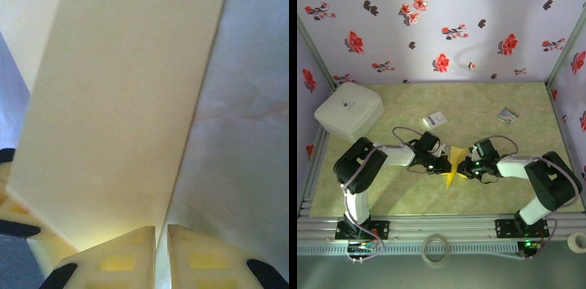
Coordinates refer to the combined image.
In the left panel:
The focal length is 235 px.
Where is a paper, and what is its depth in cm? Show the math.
Pixel: (113, 120)
Endpoints: (32, 93), (187, 135)
Apparent size = sqrt((187 - 32)**2 + (135 - 93)**2) = 161 px
Physical size ~ 5.2 cm
Depth = focal length * physical size / apparent size = 235 * 5.2 / 161 = 7.6 cm
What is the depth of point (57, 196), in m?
0.085
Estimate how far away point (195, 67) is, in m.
0.064
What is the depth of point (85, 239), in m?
0.092
